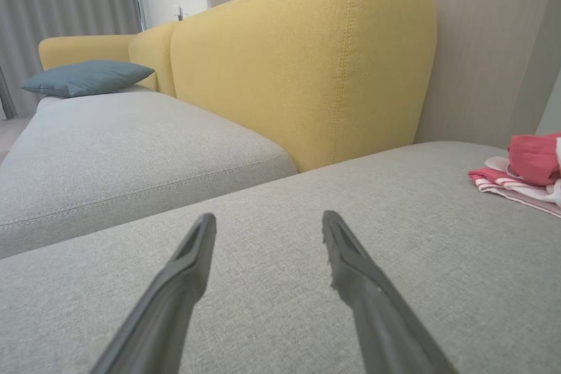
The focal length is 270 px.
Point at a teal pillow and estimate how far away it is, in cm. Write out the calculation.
Location: (91, 77)
Edge pixels: (21, 86), (153, 69)
Size in pixels = √((153 - 21)² + (86 - 69)²) = 133 px
Actual size ≈ 65.9 cm
Distance = focal length × actual size / size in pixels = 270 × 65.9 / 133 = 133.8 cm
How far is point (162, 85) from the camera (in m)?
1.484
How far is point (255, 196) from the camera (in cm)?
31.1
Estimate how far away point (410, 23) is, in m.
0.502
